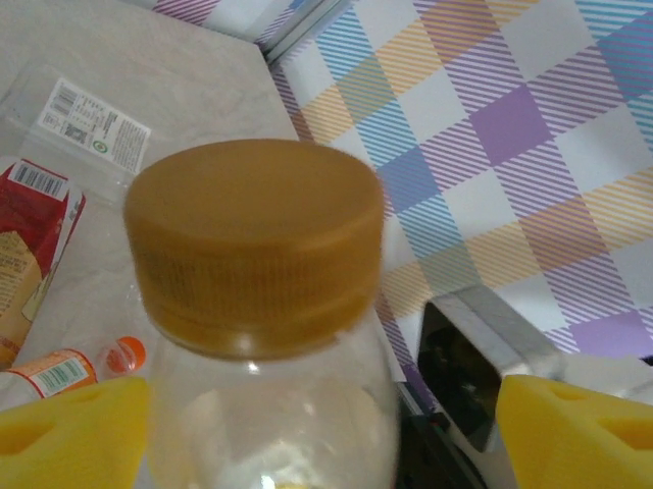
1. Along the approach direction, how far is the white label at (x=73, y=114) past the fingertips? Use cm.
28.8 cm.
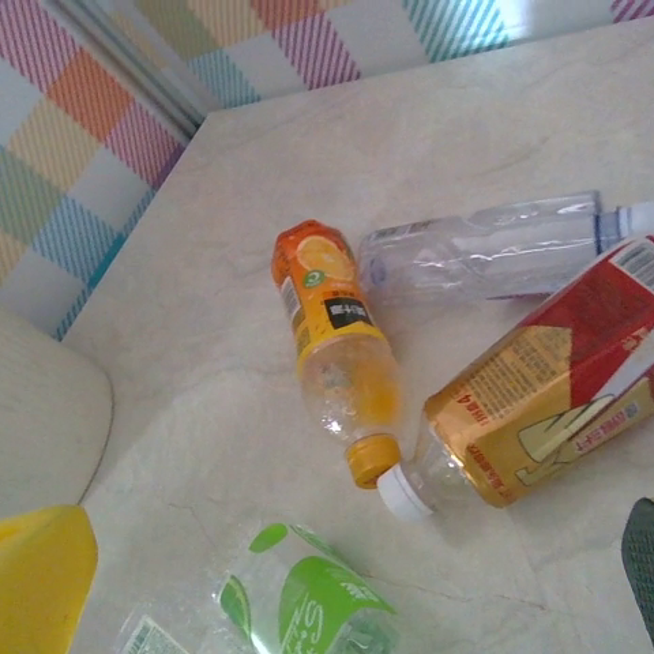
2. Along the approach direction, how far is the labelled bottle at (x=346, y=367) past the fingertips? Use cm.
21.2 cm.
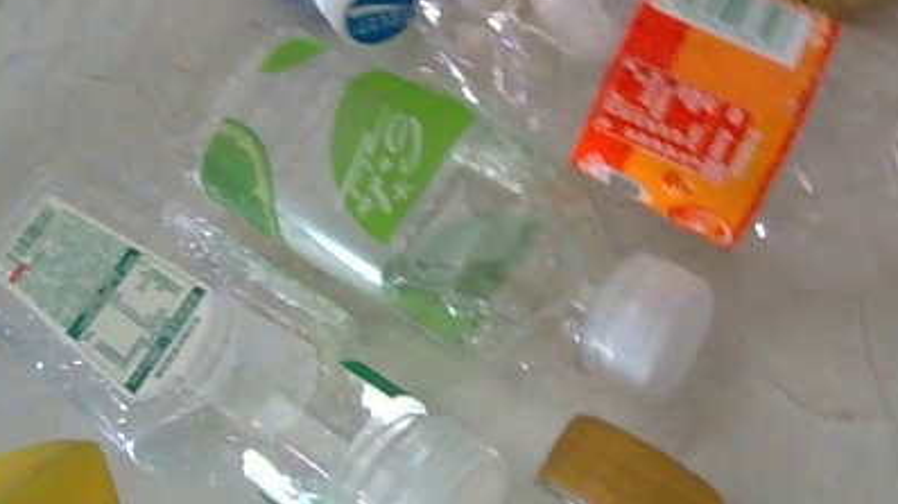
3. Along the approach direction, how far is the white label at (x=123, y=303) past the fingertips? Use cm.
11.7 cm.
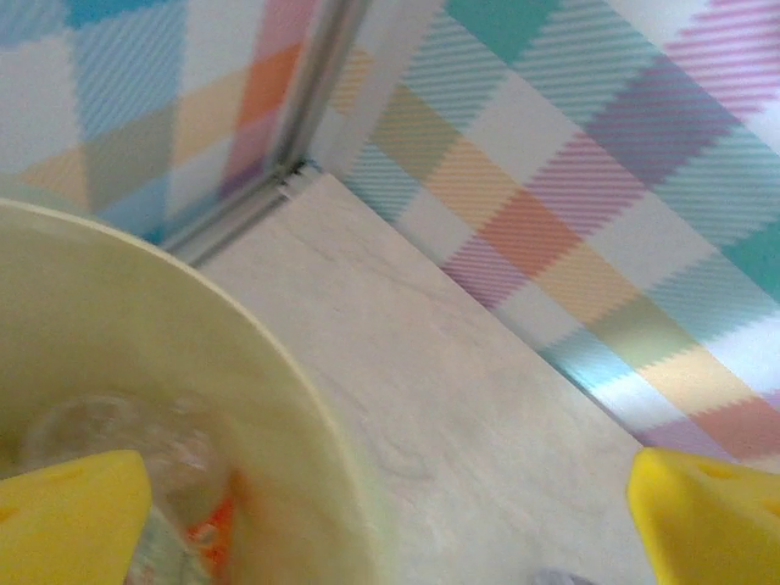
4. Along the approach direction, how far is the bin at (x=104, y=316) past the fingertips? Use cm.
10.8 cm.
